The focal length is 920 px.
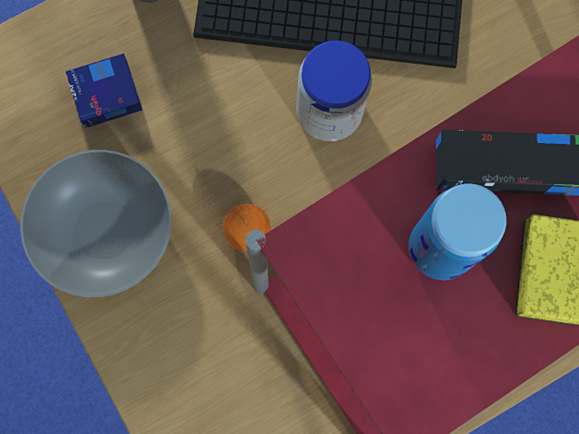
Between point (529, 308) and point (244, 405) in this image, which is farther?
point (244, 405)

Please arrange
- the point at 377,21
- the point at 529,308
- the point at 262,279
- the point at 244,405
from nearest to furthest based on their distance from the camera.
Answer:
the point at 529,308 → the point at 262,279 → the point at 244,405 → the point at 377,21

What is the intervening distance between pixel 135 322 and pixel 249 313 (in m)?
0.145

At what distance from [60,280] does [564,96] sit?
0.639 m

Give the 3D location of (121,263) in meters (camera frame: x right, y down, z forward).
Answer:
(-0.216, 0.059, 1.180)

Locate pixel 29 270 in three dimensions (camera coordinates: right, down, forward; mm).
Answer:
(-583, 121, 2059)

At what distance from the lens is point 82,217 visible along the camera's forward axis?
1194mm

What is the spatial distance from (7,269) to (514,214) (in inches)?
57.56

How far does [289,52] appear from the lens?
125.0 centimetres

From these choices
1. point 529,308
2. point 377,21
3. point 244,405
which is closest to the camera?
point 529,308

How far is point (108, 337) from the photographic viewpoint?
1166mm

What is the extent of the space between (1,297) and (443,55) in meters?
1.240

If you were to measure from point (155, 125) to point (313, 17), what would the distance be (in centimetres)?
25.8

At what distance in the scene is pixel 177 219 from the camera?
3.935ft

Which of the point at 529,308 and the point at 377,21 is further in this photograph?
the point at 377,21

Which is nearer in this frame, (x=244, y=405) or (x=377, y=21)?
(x=244, y=405)

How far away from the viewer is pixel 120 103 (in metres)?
1.200

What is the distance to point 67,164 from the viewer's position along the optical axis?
1.165 metres

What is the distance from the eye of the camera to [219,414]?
1.148 meters

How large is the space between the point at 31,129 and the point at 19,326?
92.2 cm

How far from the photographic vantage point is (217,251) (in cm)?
119.1

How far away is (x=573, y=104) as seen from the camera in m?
0.898

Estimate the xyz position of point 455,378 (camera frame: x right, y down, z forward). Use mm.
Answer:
(152, 148, 841)
